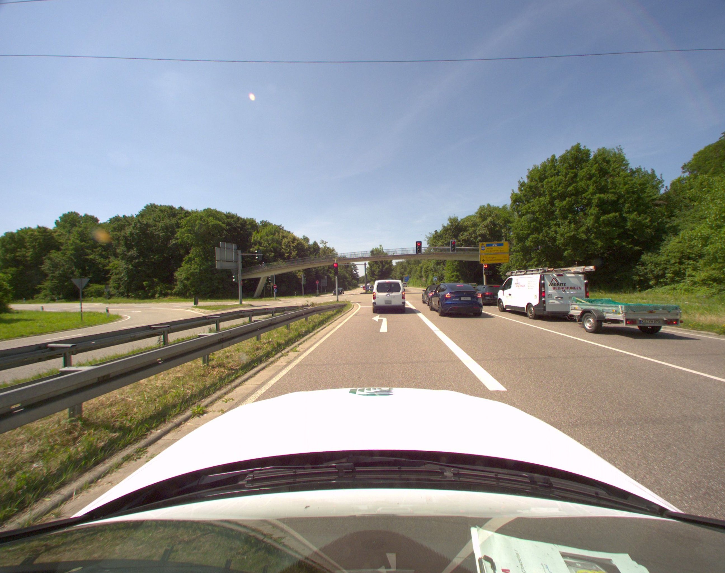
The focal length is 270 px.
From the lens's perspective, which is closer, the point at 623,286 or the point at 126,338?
the point at 126,338

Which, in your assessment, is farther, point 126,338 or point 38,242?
point 38,242

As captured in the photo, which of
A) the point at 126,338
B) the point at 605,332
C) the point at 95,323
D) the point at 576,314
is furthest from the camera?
the point at 95,323

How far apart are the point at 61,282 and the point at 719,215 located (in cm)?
9571

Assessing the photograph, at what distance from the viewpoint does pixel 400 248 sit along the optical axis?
44.0 metres

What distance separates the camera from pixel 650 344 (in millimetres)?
6623

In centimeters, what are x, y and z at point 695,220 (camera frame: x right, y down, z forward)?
(2569, -501, 2126)

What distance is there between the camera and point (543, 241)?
26.3 metres

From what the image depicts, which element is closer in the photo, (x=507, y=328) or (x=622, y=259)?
(x=507, y=328)

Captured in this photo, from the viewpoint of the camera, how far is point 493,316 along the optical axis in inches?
499

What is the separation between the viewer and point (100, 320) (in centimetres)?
1907

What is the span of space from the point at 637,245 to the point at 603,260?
486cm

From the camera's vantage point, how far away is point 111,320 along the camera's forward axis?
64.9 feet

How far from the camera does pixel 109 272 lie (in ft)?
202

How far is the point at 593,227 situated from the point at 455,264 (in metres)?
29.2

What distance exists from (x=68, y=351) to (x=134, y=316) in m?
23.9

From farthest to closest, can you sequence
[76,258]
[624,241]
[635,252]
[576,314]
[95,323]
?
[76,258] → [635,252] → [624,241] → [95,323] → [576,314]

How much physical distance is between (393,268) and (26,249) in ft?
279

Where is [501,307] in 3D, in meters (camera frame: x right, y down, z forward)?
(7.22, 1.21, 14.62)

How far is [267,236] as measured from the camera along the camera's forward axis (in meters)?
69.8

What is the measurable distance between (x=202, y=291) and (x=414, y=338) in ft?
186

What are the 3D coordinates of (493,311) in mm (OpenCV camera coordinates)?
(6818, 1426, 14731)

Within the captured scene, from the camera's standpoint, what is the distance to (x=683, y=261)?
1932cm
